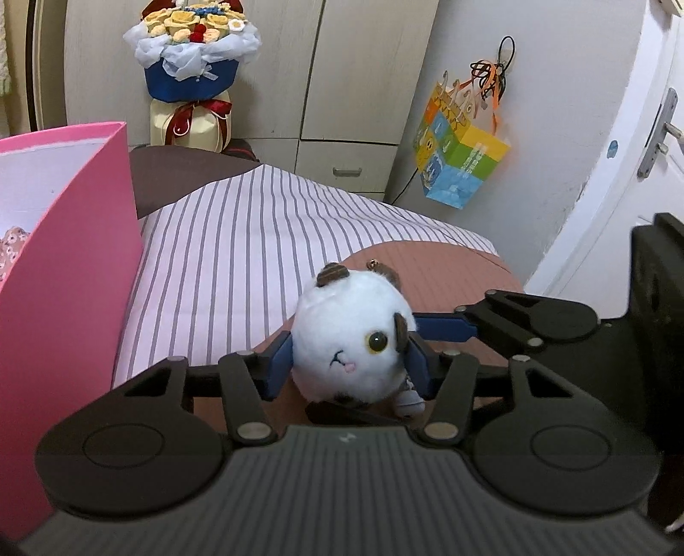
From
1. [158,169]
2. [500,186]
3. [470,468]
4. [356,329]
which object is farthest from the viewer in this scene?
[500,186]

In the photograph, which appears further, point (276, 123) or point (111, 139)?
point (276, 123)

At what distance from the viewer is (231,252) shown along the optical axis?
24.0 cm

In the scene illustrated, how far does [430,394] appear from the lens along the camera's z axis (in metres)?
0.096

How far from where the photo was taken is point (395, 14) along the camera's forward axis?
0.685 metres

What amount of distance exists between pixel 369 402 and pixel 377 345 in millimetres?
31

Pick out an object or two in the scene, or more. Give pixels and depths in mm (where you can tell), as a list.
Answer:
- colourful gift bag [459,158]: 589 mm
- white door [636,183]
- paper-flower bouquet [191,46]: 397 mm

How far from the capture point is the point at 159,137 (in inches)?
21.42

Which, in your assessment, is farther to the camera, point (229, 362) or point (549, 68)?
point (549, 68)

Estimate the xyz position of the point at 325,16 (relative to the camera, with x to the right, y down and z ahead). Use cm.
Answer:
(-5.2, -63.9, 64.4)

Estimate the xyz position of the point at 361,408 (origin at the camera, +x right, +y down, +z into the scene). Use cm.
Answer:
(0.8, 6.7, 13.8)

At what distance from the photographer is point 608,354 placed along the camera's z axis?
0.356 ft

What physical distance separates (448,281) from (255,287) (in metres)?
0.170

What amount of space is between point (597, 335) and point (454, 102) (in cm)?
62.2

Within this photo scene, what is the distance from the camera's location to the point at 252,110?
767 millimetres

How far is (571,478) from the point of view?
3.8 centimetres

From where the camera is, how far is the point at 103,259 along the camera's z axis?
0.141 meters

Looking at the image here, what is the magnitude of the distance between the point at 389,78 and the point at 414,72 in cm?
8.8
